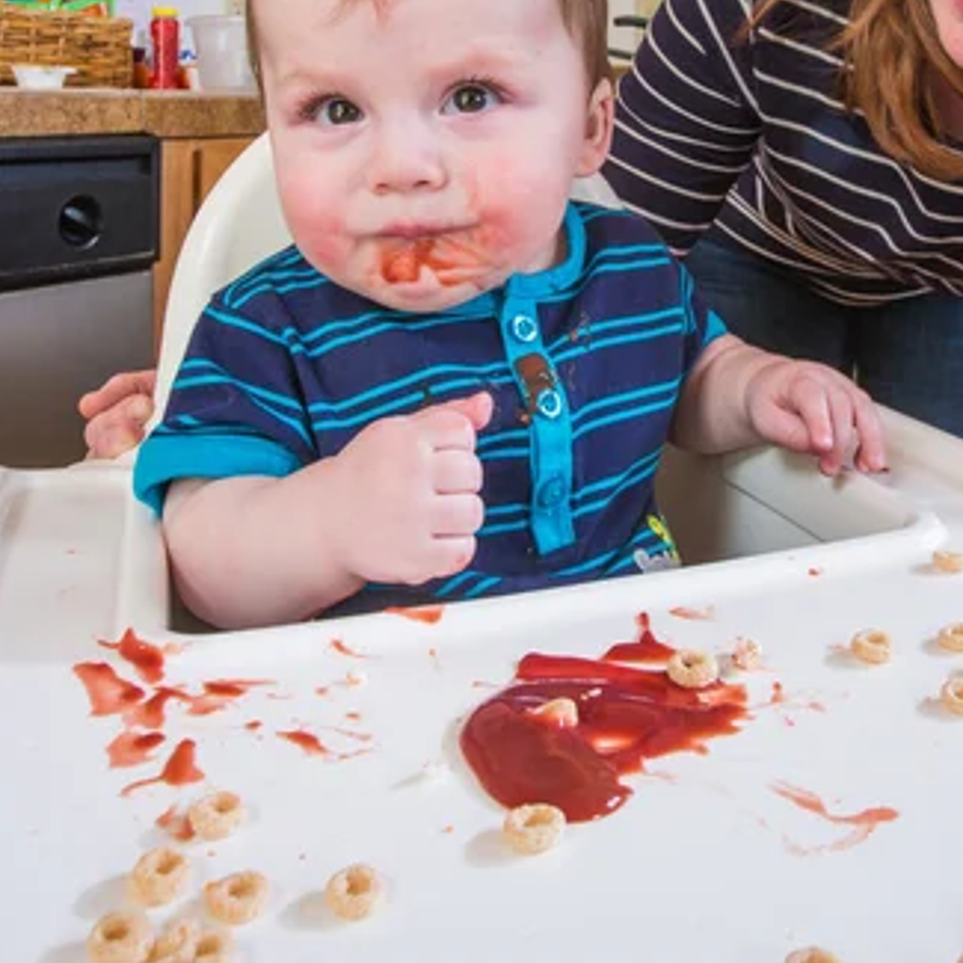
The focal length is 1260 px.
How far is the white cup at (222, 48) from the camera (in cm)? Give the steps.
Endpoints: (222, 13), (222, 93)
Actual size ≈ 15.1 cm
Size in pixels = 93 - 13 = 80 px
Distance = focal length * actual size / size in pixels = 1260 * 15.1 / 80 = 237.8 cm
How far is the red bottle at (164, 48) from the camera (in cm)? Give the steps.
Endpoints: (166, 6), (166, 90)
Actual size ≈ 15.9 cm
Size in pixels = 90 - 6 = 84 px
Distance = focal length * actual size / size in pixels = 1260 * 15.9 / 84 = 238.5 cm
